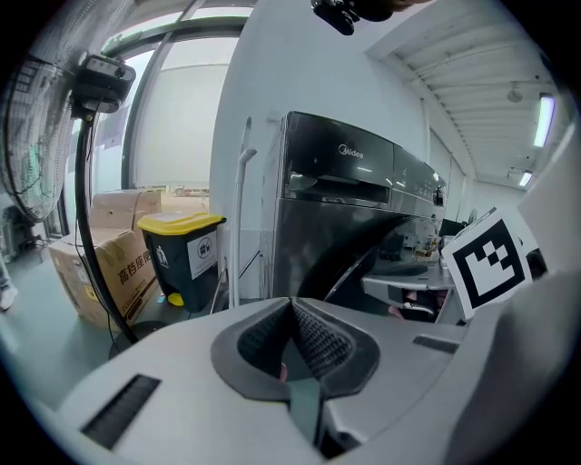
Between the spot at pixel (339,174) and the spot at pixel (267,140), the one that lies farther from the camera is the spot at pixel (267,140).
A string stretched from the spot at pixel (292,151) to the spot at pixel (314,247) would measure fifteen centimetres.
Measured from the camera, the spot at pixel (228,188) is eighty-five centimetres away.
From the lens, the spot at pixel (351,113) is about ninety-three centimetres away.
